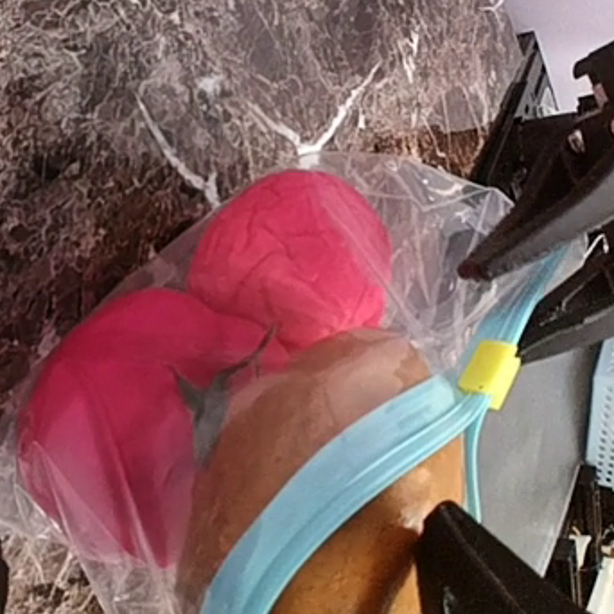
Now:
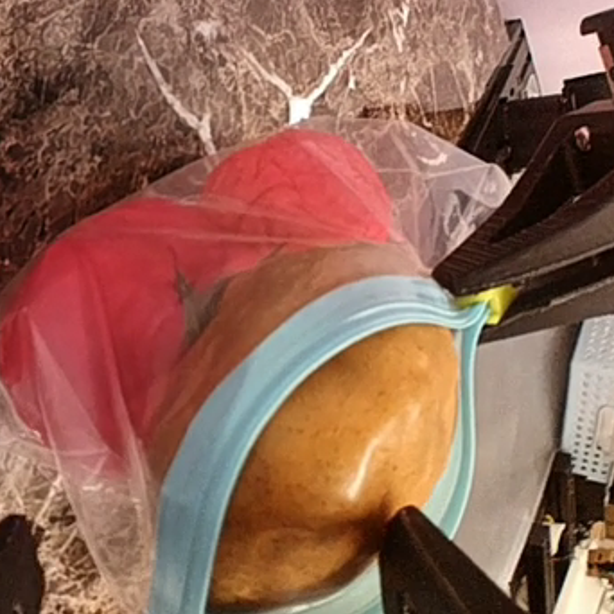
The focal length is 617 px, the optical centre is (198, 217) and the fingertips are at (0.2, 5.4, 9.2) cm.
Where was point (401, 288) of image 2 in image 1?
[402, 414]
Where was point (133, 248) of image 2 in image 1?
[136, 359]
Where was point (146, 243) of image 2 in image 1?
[148, 351]
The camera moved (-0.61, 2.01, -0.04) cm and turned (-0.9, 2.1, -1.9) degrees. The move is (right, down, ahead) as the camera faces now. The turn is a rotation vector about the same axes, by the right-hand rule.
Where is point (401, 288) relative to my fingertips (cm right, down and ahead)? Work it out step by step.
In image 1: (402, 414)
Lens distortion: too large to triangulate
Depth by eye ≈ 10.5 cm
Right of the camera = (x − centre x) × depth / focal length = (401 − 198) × 10.5 / 617 = 3.5 cm
Down from the camera = (y − centre y) × depth / focal length = (288 − 217) × 10.5 / 617 = 1.2 cm
Offset = (right, down, depth) − fingertips = (3.5, 1.2, 10.5) − (0.2, 5.4, 9.2) = (3.3, -4.2, 1.3) cm
Would the fingertips close on that exact spot? no
